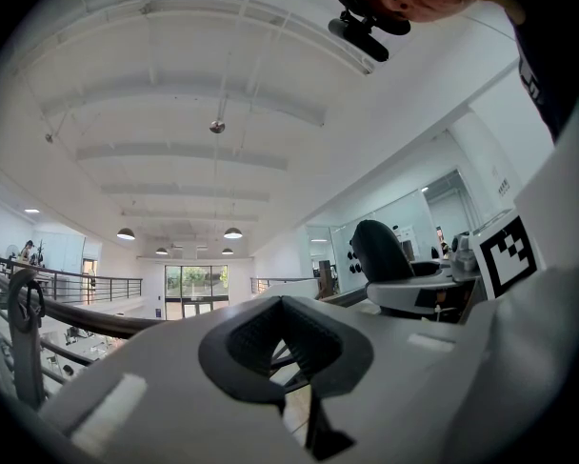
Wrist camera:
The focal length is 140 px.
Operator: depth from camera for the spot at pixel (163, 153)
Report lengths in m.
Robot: Approx. 2.236 m
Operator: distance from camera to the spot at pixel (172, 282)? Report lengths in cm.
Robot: Approx. 603.5 cm
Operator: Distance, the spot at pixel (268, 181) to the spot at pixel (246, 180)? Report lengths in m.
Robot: Approx. 0.658 m
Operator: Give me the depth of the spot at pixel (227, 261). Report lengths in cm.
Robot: Approx. 670.5 cm
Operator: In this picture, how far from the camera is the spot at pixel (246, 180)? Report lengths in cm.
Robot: Approx. 394.8 cm
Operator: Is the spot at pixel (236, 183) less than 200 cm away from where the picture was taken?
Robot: No
